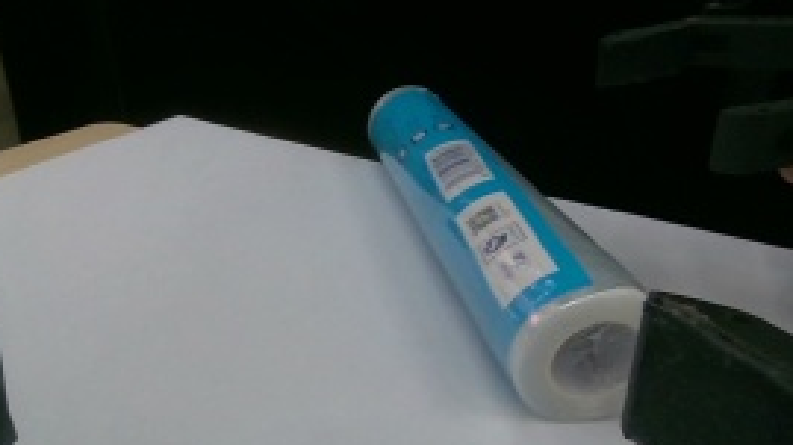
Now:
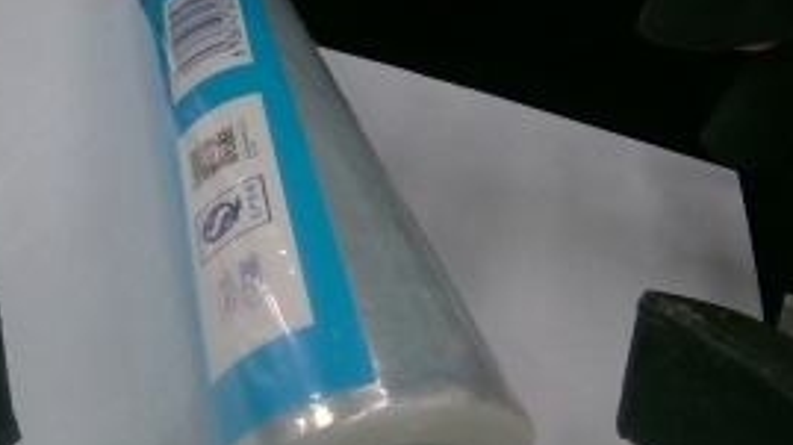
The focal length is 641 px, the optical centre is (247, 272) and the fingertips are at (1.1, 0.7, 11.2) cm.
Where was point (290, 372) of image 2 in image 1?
[547, 289]
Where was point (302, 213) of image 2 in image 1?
[541, 234]
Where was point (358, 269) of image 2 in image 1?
[575, 251]
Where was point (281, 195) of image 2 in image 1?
[528, 228]
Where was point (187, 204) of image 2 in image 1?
[469, 243]
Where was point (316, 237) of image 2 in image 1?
[551, 241]
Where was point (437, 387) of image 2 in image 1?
[622, 286]
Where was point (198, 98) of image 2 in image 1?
[463, 197]
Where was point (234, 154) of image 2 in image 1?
[497, 216]
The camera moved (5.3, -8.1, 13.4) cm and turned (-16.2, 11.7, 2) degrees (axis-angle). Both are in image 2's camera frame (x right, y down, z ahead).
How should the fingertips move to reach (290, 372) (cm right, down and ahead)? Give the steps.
Match in image 1: (547, 289)
Lens distortion: small
Corrected for the turn = (547, 289) rotated by (16.2, -11.7, -2) degrees = (403, 101)
Parallax in y = 101 − 372 = -271 px
Pixels from centre = 101 − 272 = -171 px
Depth = (focal length × move down − pixels from centre × move ahead) / parallax = (641 × (-8.1) − (-171) × 13.4) / (-271) = (-5192.1 − (-2291.4)) / (-271) = -2900.7 / (-271) = 10.7 cm
Right of the camera = (x − centre x) × depth / focal length = (290 − 247) × 10.7 / 641 = 0.7 cm
Down from the camera = (y − centre y) × depth / focal length = (372 − 272) × 10.7 / 641 = 1.7 cm
Offset = (right, down, depth) − fingertips = (0.7, 1.7, 10.7) − (1.1, 0.7, 11.2) = (-0.4, 1.0, -0.5) cm
If I closed now, would that point be between the fingertips? yes
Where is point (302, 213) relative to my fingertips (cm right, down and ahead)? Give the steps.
Match in image 1: (541, 234)
Lens distortion: small
Corrected for the turn = (541, 234) rotated by (16.2, -11.7, -2) degrees = (401, 45)
Parallax in y = 45 − 213 = -168 px
Pixels from centre = 45 − 272 = -227 px
Depth = (focal length × move down − pixels from centre × move ahead) / parallax = (641 × (-8.1) − (-227) × 13.4) / (-168) = (-5192.1 − (-3041.8)) / (-168) = -2150.3 / (-168) = 12.8 cm
Right of the camera = (x − centre x) × depth / focal length = (302 − 247) × 12.8 / 641 = 1.1 cm
Down from the camera = (y − centre y) × depth / focal length = (213 − 272) × 12.8 / 641 = -1.2 cm
Offset = (right, down, depth) − fingertips = (1.1, -1.2, 12.8) − (1.1, 0.7, 11.2) = (0.0, -1.9, 1.6) cm
If I closed now, would that point be between the fingertips? no
